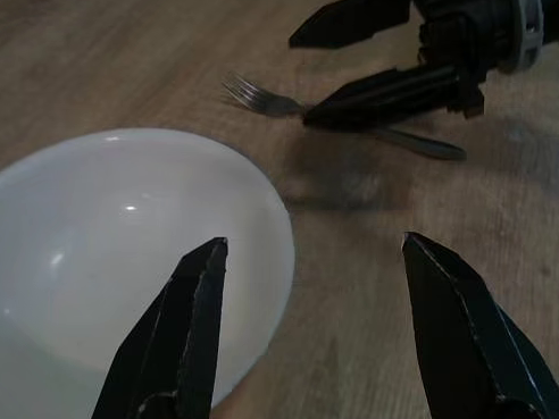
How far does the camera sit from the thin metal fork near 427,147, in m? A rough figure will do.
That's 0.29 metres.

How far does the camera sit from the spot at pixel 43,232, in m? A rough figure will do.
That's 0.22 metres.

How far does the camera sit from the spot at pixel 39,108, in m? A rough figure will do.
That's 0.32 metres.

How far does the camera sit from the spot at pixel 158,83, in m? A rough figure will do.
That's 0.34 metres.

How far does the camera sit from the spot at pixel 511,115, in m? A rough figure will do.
That's 0.31 metres.

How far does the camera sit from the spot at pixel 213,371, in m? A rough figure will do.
That's 0.09 metres.

